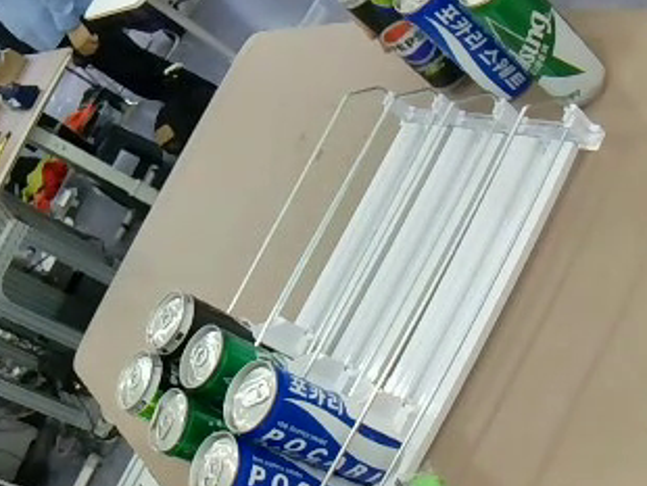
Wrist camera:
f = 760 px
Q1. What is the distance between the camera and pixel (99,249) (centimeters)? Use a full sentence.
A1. The distance from the camera to pixel (99,249) is 298.3 cm.

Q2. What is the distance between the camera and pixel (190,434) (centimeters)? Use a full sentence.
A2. The distance from the camera to pixel (190,434) is 53.5 cm.

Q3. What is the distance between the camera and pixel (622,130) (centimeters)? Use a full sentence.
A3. The distance from the camera to pixel (622,130) is 54.9 cm.

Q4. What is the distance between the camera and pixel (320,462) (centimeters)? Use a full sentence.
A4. The distance from the camera to pixel (320,462) is 49.9 cm.

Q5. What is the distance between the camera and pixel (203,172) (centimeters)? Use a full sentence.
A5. The distance from the camera to pixel (203,172) is 105.5 cm.

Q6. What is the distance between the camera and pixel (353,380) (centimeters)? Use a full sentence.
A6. The distance from the camera to pixel (353,380) is 61.9 cm.

